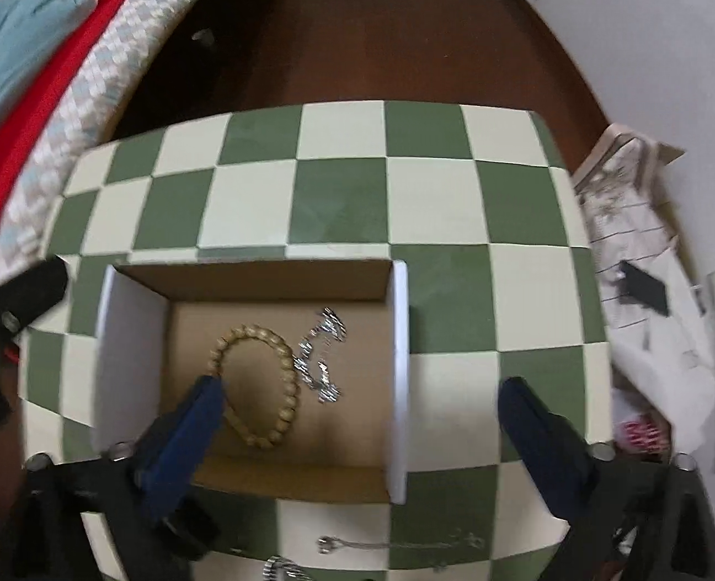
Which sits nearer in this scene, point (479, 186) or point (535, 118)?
point (479, 186)

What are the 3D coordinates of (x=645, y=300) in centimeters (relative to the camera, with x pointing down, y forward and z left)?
(2.2, 45.4, -52.3)

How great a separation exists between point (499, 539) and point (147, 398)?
274 millimetres

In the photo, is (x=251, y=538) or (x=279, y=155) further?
(x=279, y=155)

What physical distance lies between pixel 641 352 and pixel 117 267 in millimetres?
678

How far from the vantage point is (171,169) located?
0.912 ft

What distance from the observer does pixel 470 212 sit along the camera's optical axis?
25.1cm

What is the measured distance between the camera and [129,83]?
412 mm

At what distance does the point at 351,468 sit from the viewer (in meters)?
0.20

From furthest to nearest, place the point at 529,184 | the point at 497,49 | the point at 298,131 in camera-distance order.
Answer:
the point at 497,49 → the point at 298,131 → the point at 529,184

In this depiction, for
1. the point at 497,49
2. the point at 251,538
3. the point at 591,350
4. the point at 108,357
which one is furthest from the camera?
the point at 497,49

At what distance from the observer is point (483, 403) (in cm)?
21.2

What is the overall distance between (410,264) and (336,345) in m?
0.08

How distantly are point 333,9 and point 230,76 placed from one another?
548mm

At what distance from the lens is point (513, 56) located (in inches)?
36.80

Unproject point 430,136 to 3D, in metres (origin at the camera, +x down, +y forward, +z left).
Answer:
(-0.136, 0.274, -0.064)

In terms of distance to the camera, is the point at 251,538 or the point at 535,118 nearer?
the point at 251,538

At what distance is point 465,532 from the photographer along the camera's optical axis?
18.6 centimetres

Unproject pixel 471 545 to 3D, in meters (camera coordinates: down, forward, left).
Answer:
(0.183, 0.182, -0.080)

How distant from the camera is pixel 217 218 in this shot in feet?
0.85

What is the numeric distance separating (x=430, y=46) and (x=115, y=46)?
985 millimetres

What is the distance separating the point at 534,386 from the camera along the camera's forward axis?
0.698 feet

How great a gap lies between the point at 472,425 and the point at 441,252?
0.13 metres
